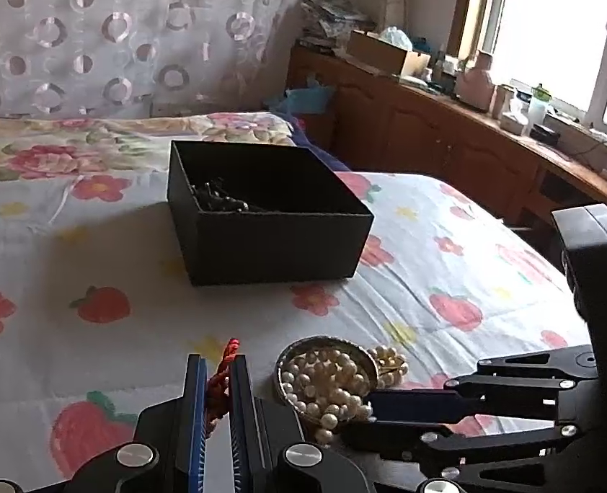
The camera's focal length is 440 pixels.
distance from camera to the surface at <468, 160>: 1.53m.
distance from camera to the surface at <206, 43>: 2.00m.
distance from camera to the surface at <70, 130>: 1.18m.
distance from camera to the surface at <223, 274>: 0.29m.
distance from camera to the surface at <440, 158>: 1.63m.
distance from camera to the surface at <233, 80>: 2.18m.
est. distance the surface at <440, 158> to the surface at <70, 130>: 1.31m.
